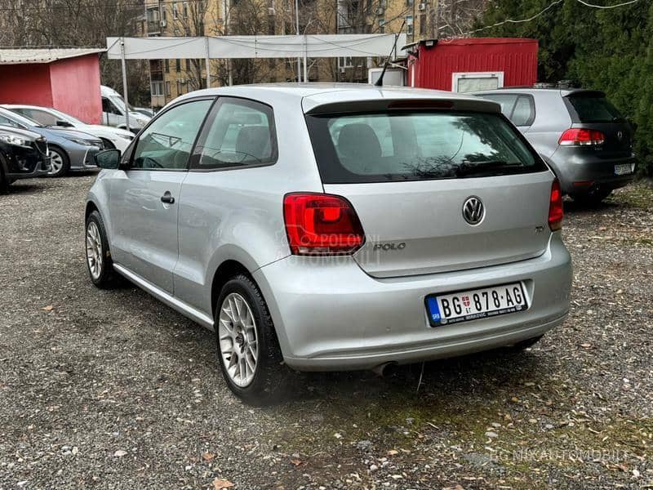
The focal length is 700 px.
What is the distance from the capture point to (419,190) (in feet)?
10.9

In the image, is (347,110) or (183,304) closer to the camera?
(347,110)

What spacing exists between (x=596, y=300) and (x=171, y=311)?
3391mm

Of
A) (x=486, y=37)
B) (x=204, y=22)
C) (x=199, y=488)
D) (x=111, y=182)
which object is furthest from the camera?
(x=204, y=22)

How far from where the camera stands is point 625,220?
30.5ft

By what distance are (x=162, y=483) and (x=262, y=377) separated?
2.41ft

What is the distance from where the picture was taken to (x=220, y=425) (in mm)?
3568

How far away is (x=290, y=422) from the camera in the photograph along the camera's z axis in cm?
359

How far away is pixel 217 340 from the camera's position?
3984 millimetres

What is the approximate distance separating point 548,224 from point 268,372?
1697 mm

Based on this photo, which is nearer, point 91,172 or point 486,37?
point 91,172

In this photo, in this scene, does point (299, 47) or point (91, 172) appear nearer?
point (91, 172)

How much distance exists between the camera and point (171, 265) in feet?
14.5

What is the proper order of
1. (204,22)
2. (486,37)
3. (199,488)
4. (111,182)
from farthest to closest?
1. (204,22)
2. (486,37)
3. (111,182)
4. (199,488)

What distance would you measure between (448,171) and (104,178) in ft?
10.6

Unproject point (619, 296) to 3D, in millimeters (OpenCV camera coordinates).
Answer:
(2399, 425, 5773)

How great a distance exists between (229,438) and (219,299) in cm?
78

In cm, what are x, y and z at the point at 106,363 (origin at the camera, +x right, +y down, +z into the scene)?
(-139, 74, 444)

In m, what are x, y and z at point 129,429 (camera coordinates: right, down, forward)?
(-0.99, 0.93, 3.54)

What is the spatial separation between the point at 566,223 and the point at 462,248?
6225 millimetres

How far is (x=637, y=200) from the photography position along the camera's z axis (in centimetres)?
1094

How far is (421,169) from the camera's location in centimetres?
343

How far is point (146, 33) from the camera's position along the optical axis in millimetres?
78250
